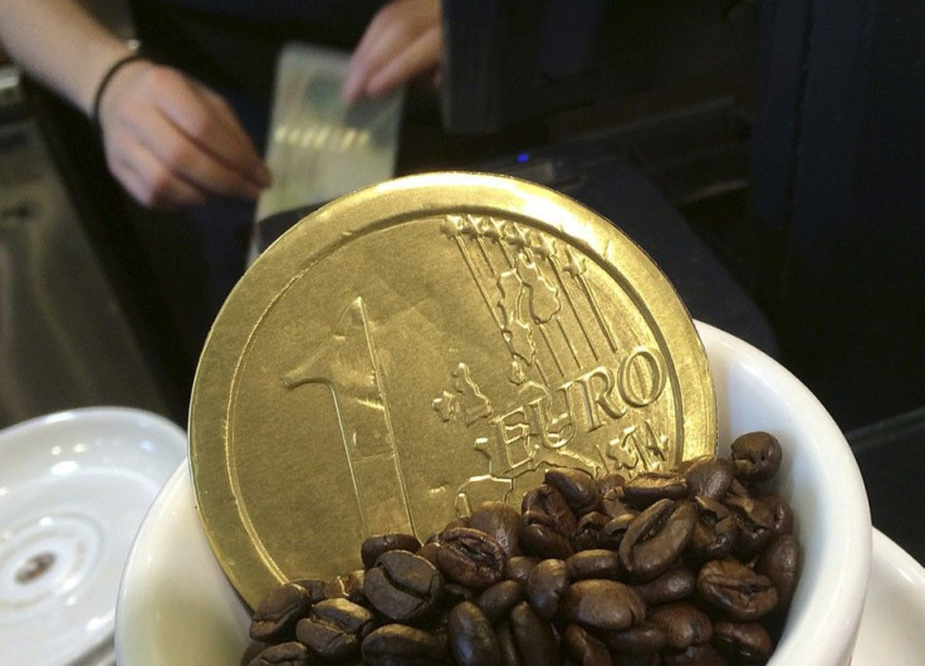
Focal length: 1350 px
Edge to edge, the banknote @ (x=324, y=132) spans 7 cm.
